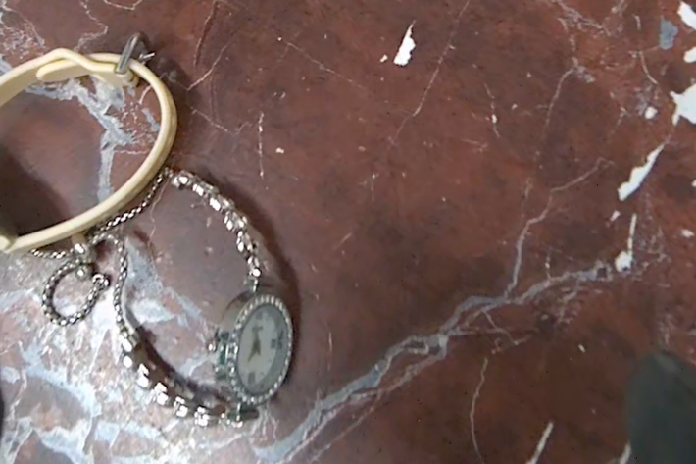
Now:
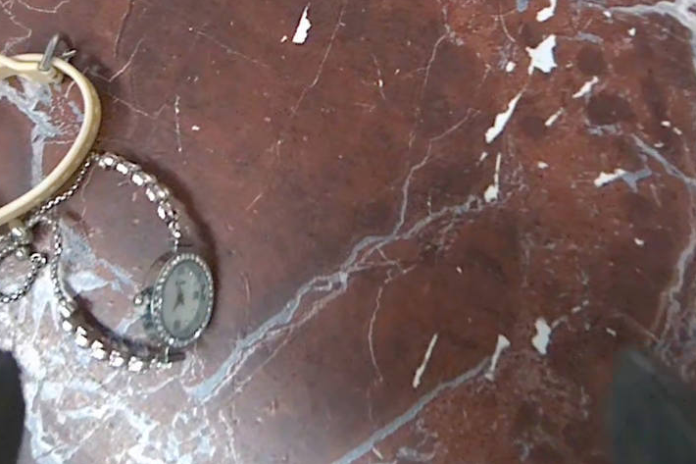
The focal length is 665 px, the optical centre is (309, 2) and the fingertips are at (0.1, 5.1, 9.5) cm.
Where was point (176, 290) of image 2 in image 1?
[253, 337]
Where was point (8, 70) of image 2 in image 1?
[81, 69]
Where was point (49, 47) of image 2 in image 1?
[127, 48]
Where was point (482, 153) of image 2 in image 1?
[614, 212]
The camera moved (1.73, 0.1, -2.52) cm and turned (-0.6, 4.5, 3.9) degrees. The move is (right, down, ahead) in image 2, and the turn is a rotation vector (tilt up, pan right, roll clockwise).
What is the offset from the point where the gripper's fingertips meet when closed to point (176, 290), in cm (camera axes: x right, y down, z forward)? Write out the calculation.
In image 1: (253, 337)
Lens distortion: small
Without the rotation = (253, 337) rotated by (0.6, -4.5, -3.9) degrees = (223, 336)
Parallax in x = 223 - 176 = 47 px
Pixels from centre = 223 - 309 = -86 px
Depth = (focal length · move right - pixels from centre · move ahead) / parallax = (665 · 1.73 - (-86) · (-2.52)) / 47 = (1150.45 - 216.72) / 47 = 933.73 / 47 = 19.9 cm
Right of the camera ≈ -4.0 cm
Down from the camera ≈ 8.0 cm
Offset = (right, down, depth) - fingertips = (-4.0, 8.0, 19.9) - (0.1, 5.1, 9.5) = (-4.1, 2.9, 10.4) cm
Between the fingers? no
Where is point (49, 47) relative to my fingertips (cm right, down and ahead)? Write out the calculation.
In image 1: (127, 48)
Lens distortion: small
Without the rotation = (127, 48) rotated by (0.6, -4.5, -3.9) degrees = (73, 56)
Parallax in x = 73 - 49 = 24 px
Pixels from centre = 73 - 309 = -236 px
Depth = (focal length · move right - pixels from centre · move ahead) / parallax = (665 · 1.73 - (-236) · (-2.52)) / 24 = (1150.45 - 594.72) / 24 = 555.73 / 24 = 23.2 cm
Right of the camera = (x - centre x) · depth / focal length = (49 - 309) · 23.2 / 665 = -9.1 cm
Down from the camera = (y - centre y) · depth / focal length = (47 - 2) · 23.2 / 665 = 1.6 cm
Offset = (right, down, depth) - fingertips = (-9.1, 1.6, 23.2) - (0.1, 5.1, 9.5) = (-9.2, -3.5, 13.7) cm
Between the fingers? no
